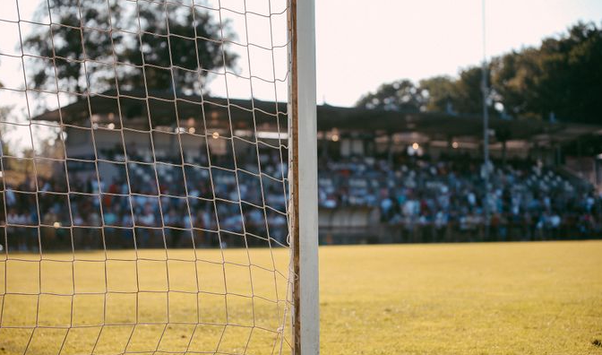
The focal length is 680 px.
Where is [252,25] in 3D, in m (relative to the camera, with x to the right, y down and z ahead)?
(-0.32, -1.00, 4.47)

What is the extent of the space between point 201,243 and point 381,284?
1416 centimetres

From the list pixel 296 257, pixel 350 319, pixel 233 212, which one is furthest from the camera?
pixel 233 212

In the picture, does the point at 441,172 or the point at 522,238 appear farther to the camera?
the point at 441,172

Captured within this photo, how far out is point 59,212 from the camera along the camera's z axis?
22.1 meters

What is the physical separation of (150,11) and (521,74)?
101 feet

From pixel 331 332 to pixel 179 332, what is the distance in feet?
4.33

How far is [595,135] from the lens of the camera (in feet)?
141

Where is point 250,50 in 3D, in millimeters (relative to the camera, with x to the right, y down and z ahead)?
(-342, -855, 4590)

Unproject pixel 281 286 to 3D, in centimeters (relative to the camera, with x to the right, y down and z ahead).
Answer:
(-30, 168, 1048)

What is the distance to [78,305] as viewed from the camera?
25.7ft

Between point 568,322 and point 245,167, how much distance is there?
24798 mm

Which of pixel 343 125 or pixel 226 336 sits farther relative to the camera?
pixel 343 125

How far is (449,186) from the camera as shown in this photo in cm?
3199

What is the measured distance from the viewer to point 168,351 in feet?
16.1

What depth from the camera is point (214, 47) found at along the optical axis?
4194 centimetres

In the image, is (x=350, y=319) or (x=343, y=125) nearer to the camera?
(x=350, y=319)

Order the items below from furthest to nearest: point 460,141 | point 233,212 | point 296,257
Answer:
point 460,141
point 233,212
point 296,257

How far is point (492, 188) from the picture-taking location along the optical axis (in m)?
33.0

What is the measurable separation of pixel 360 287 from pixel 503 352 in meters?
4.85

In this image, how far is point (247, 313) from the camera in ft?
23.2

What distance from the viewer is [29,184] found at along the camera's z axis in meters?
25.7

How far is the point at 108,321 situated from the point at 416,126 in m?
28.5
